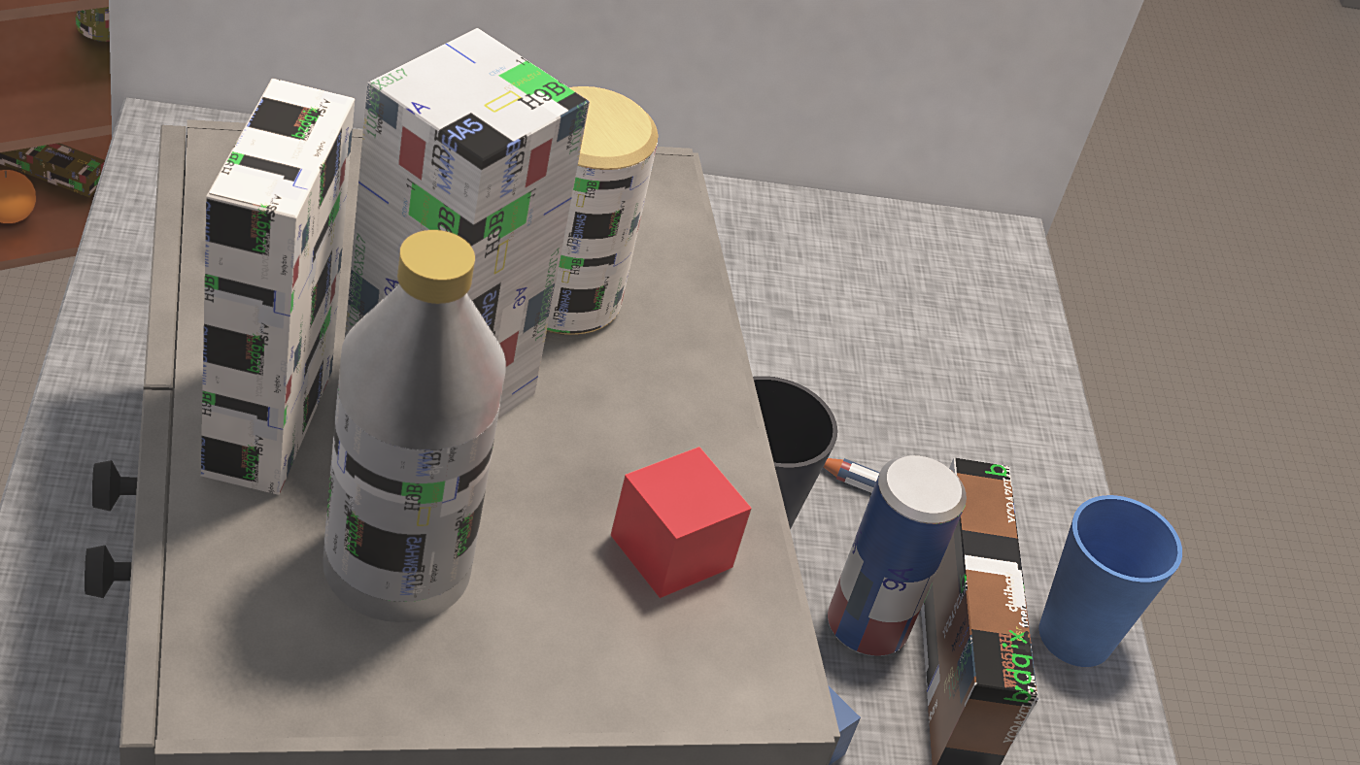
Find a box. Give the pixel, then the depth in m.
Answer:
(978, 628), 1.110 m

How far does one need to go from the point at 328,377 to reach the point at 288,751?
226 millimetres

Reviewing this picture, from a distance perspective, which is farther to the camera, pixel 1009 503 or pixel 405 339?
pixel 1009 503

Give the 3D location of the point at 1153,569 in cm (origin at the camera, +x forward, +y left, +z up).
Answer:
(119.9, -29.5, -11.6)

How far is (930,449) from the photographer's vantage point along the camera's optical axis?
1.34 m

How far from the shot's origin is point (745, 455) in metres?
1.00

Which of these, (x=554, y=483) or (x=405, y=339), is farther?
(x=554, y=483)

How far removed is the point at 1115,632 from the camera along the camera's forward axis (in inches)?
46.96

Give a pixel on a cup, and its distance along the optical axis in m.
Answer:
(1099, 593), 1.165 m

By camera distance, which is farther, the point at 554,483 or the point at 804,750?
the point at 554,483

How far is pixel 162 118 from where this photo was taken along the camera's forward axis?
1440 mm

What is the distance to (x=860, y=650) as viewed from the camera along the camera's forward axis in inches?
46.82

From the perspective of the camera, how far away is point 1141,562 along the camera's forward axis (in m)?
1.21

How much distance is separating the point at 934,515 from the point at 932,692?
0.425 ft

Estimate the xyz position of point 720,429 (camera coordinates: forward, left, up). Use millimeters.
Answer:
(1008, -21, -25)

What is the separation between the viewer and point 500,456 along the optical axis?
0.96 m

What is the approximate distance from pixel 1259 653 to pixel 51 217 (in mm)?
1661

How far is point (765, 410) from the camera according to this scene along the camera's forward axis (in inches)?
47.77

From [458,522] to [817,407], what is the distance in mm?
396
